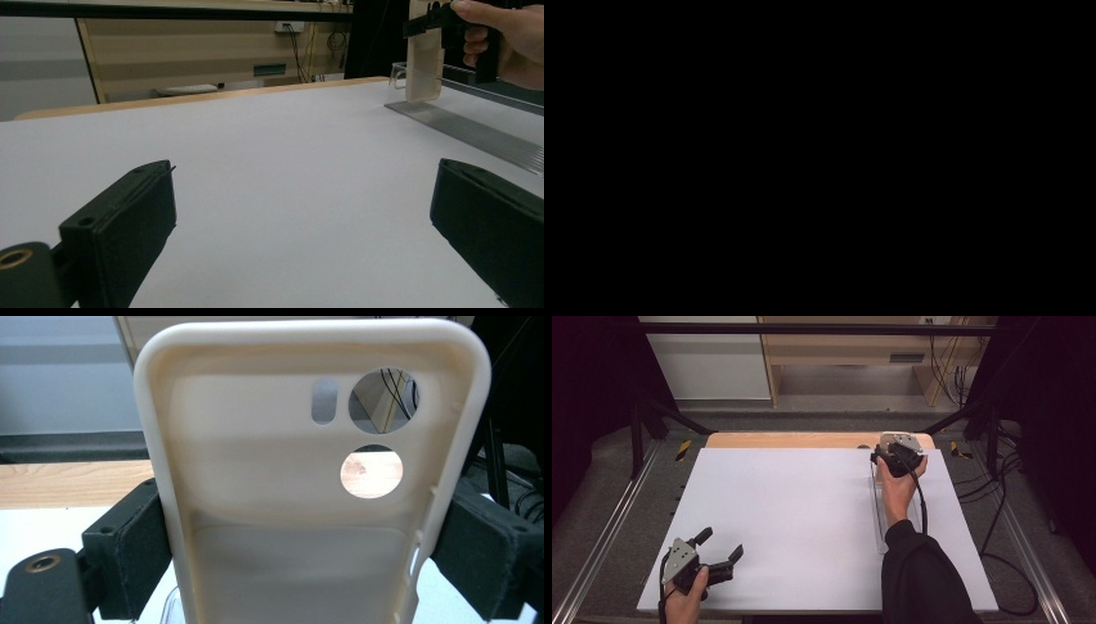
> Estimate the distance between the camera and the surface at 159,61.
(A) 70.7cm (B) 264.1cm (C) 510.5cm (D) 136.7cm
D
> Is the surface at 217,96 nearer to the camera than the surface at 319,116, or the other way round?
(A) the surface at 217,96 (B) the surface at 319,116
B
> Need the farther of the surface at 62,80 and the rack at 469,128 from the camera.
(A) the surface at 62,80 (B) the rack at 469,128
A
